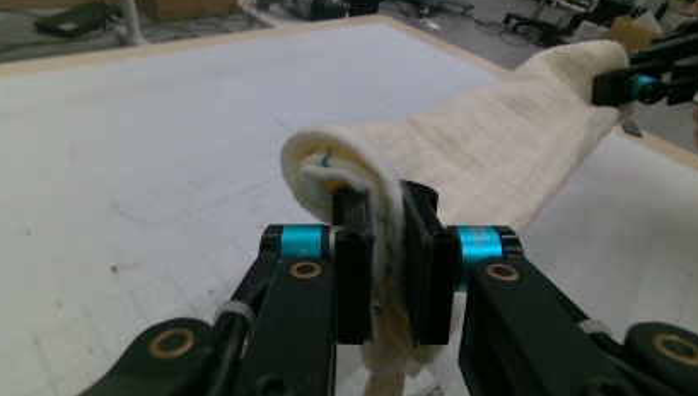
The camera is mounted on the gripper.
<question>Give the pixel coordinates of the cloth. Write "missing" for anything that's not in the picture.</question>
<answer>485,144</answer>
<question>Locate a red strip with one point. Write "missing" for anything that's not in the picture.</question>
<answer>missing</answer>
